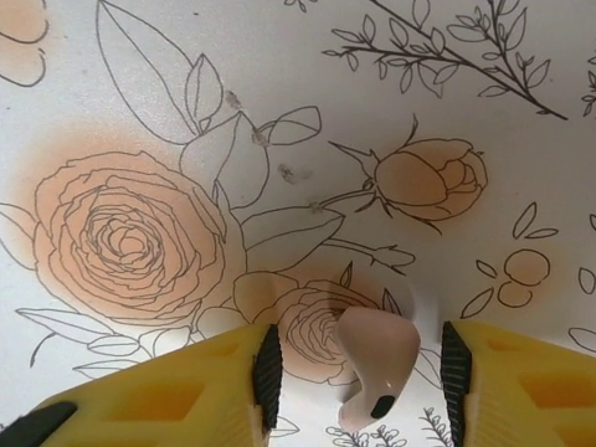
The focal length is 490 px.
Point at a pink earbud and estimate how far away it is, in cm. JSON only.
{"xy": [378, 353], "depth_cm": 8.6}
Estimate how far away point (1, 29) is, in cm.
7.7
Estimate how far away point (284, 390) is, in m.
0.104
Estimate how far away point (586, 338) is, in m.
0.097
